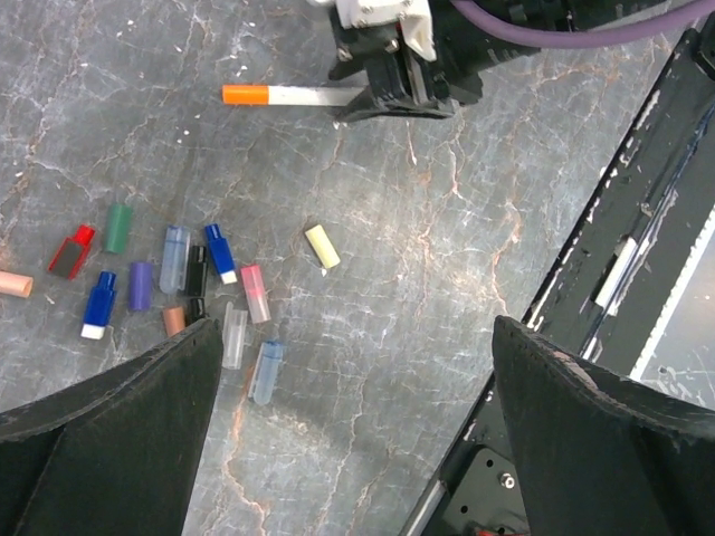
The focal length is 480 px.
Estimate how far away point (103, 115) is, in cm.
30.6
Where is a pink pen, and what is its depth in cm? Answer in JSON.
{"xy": [254, 285], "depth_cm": 32.5}
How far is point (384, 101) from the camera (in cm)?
23.7
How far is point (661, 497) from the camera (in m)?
0.065
